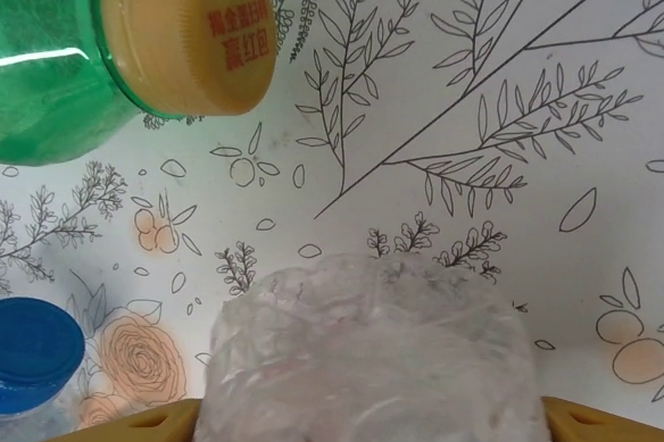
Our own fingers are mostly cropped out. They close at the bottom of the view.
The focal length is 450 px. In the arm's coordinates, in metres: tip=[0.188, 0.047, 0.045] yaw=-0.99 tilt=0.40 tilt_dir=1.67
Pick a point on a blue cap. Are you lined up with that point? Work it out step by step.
Blue cap: pixel (34, 350)
Spot straight below the gripper: (411, 349)
Gap right in the image ~ -0.106 m
Gap up in the image ~ -0.003 m
Image right, in the arm's axes = (cos(yaw), sin(yaw)) = (cos(-0.99), sin(-0.99)) = (0.549, -0.836)
Image up, in the arm's axes = (-sin(yaw), cos(yaw)) = (0.836, 0.549)
Move = gap right * image right + gap up * image up = -0.106 * (0.549, -0.836) + (-0.003) * (0.836, 0.549) = (-0.061, 0.087) m
New position = tip + move = (0.188, 0.047) + (-0.061, 0.087) = (0.127, 0.134) m
Distance to move = sqrt((-0.061)**2 + 0.087**2) = 0.106 m
Lined up (within 0.02 m)? 0.106 >= 0.02, so no
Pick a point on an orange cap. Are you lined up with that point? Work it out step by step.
Orange cap: pixel (193, 49)
Spot straight below the gripper: (411, 349)
Gap right in the image ~ -0.027 m
Gap up in the image ~ 0.072 m
Image right, in the arm's axes = (cos(yaw), sin(yaw)) = (cos(-0.99), sin(-0.99)) = (0.549, -0.836)
Image up, in the arm's axes = (-sin(yaw), cos(yaw)) = (0.836, 0.549)
Move = gap right * image right + gap up * image up = -0.027 * (0.549, -0.836) + 0.072 * (0.836, 0.549) = (0.045, 0.062) m
New position = tip + move = (0.188, 0.047) + (0.045, 0.062) = (0.233, 0.109) m
Distance to move = sqrt(0.045**2 + 0.062**2) = 0.077 m
Lined up (within 0.02 m)? 0.077 >= 0.02, so no
